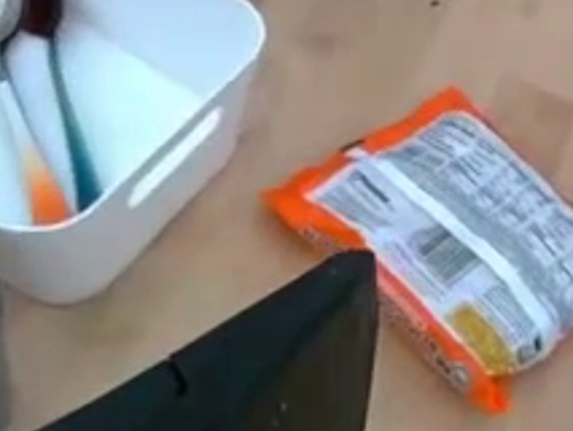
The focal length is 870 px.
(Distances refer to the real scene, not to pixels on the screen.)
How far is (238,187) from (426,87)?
0.390 feet

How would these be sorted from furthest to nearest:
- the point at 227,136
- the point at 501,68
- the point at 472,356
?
1. the point at 501,68
2. the point at 227,136
3. the point at 472,356

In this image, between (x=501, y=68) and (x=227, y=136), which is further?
(x=501, y=68)

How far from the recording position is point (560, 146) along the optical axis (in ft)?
1.514

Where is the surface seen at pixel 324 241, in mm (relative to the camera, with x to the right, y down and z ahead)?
(18, 11, 403)

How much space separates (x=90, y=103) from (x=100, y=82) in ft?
0.047

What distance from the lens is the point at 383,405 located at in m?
0.388

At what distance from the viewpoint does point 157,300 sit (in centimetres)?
40.7

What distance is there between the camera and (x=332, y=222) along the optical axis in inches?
15.88

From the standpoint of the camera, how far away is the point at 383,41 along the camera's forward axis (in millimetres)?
490

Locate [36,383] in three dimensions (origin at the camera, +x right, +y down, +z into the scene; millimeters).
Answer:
(-95, 65, 388)

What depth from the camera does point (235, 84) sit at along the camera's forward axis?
1.252 ft

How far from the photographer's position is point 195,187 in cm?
41.9

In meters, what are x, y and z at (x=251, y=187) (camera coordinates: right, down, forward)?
(-0.015, -0.014, 0.438)

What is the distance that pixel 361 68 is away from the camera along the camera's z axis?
0.480m

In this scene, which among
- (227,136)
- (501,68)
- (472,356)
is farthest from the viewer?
(501,68)

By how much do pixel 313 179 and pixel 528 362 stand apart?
0.132 metres

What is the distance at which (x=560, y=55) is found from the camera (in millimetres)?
495

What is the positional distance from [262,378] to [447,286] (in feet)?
1.020

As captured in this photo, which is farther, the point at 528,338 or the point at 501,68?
the point at 501,68

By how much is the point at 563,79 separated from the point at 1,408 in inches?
12.71

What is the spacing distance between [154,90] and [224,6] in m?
0.078
